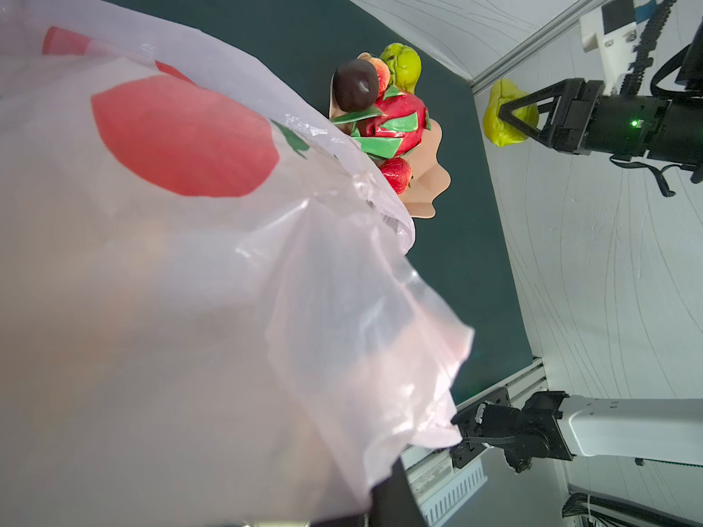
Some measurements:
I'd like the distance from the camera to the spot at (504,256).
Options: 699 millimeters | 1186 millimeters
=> 699 millimeters
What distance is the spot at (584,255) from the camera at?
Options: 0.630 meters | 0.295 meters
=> 0.630 meters
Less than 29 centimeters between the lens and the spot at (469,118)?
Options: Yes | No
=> No
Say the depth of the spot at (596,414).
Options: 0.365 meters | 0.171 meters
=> 0.365 meters
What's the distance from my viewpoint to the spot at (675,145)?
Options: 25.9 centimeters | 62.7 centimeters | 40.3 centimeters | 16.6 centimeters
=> 25.9 centimeters
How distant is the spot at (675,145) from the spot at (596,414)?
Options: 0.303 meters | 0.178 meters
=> 0.303 meters
